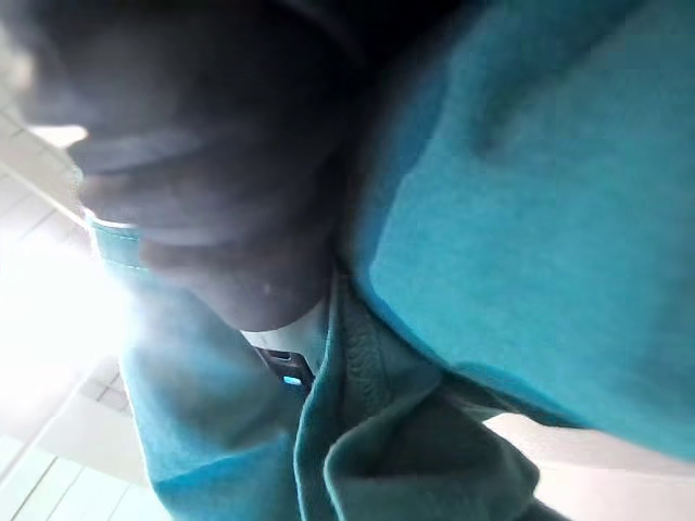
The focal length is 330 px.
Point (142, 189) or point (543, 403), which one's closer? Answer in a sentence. It looks like point (142, 189) is nearer.
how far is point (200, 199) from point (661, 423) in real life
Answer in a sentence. I get 115 millimetres.
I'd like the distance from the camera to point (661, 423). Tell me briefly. 76 millimetres from the camera.
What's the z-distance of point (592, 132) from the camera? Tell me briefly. Somewhere near 59 millimetres.
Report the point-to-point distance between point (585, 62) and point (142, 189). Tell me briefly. 82 millimetres or so.
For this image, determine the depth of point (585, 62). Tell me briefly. 57 millimetres, roughly.
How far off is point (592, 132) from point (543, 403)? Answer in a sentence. It comes to 63 millimetres.
